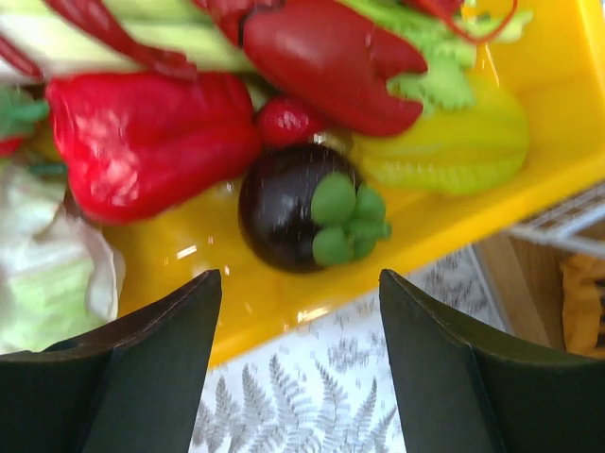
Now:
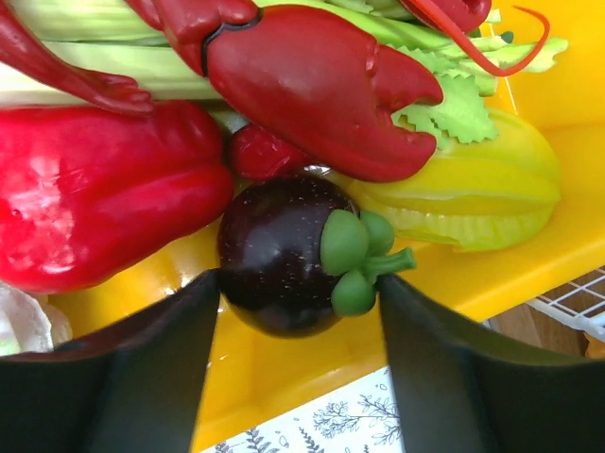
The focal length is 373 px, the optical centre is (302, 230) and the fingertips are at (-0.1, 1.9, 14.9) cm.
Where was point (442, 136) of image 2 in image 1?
[429, 102]
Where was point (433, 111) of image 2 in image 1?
[421, 82]
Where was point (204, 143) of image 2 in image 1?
[238, 107]
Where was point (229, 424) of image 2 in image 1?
[260, 329]
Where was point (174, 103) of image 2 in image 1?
[216, 73]
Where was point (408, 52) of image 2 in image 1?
[399, 33]
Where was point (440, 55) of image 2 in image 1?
[428, 34]
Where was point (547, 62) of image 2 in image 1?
[517, 34]
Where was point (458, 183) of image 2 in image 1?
[443, 138]
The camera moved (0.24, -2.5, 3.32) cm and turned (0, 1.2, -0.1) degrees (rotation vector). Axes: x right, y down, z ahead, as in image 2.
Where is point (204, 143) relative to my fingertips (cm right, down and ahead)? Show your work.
Match in image 1: (238, 107)
Lens distortion: small
Corrected for the turn = (238, 107) rotated by (0, -1.2, 0.1) degrees = (230, 106)
Disparity in y = 106 - 143 = -37 px
Pixels from centre = 106 - 230 = -124 px
Depth = (focal length * move down - pixels from centre * move ahead) / disparity = (373 * (-2.5) - (-124) * 3.32) / (-37) = (-932.5 - (-411.68)) / (-37) = -520.82 / (-37) = 14.1 cm
Right of the camera = (x - centre x) * depth / focal length = (204 - 302) * 14.1 / 373 = -3.7 cm
Down from the camera = (y - centre y) * depth / focal length = (143 - 230) * 14.1 / 373 = -3.3 cm
From the fingertips = (right, down, depth) - fingertips = (-3.7, -3.3, 14.1) - (-0.1, 1.9, 14.9) = (-3.6, -5.2, -0.8) cm
Between the fingers? no
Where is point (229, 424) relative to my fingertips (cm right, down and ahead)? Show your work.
Match in image 1: (260, 329)
Lens distortion: small
Corrected for the turn = (260, 329) rotated by (0, -1.2, 0.1) degrees = (252, 329)
Disparity in y = 329 - 424 = -95 px
Pixels from centre = 329 - 230 = 99 px
Depth = (focal length * move down - pixels from centre * move ahead) / disparity = (373 * (-2.5) - 99 * 3.32) / (-95) = (-932.5 - 328.68) / (-95) = -1261.18 / (-95) = 13.3 cm
Right of the camera = (x - centre x) * depth / focal length = (229 - 302) * 13.3 / 373 = -2.6 cm
Down from the camera = (y - centre y) * depth / focal length = (424 - 230) * 13.3 / 373 = 6.9 cm
From the fingertips = (right, down, depth) - fingertips = (-2.6, 6.9, 13.3) - (-0.1, 1.9, 14.9) = (-2.5, 5.0, -1.6) cm
Between the fingers? no
